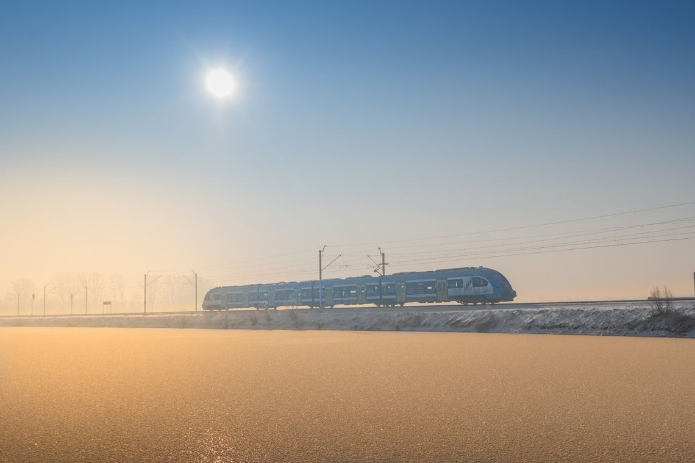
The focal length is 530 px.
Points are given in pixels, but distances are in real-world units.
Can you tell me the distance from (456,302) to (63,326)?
36880mm

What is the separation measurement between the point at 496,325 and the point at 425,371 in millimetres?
17729

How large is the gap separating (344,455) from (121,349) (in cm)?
1483

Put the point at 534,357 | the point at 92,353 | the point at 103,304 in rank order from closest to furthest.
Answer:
1. the point at 534,357
2. the point at 92,353
3. the point at 103,304

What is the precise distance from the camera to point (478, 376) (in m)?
9.30

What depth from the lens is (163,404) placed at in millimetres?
7039

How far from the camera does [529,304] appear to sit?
3609cm

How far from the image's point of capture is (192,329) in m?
38.7

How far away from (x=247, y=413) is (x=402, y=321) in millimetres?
25316

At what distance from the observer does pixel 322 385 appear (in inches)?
335

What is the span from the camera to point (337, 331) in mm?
30344

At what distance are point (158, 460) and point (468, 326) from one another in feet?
81.2

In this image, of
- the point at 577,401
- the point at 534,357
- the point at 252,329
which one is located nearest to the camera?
the point at 577,401

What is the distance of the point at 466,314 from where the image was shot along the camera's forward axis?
96.9 feet

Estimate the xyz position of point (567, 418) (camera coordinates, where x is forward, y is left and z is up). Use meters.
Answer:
(5.84, -2.42, -2.06)

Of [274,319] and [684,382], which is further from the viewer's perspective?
[274,319]

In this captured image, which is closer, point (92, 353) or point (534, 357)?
point (534, 357)

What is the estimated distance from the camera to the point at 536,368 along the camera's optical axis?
10.4 meters

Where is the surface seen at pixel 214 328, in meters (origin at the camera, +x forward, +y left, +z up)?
(41.16, 10.36, -7.51)

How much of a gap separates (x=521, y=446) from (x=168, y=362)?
396 inches

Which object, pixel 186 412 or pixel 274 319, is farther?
pixel 274 319

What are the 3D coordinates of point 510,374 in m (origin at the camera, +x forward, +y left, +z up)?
(9.48, -2.92, -2.56)

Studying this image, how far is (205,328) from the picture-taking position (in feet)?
136
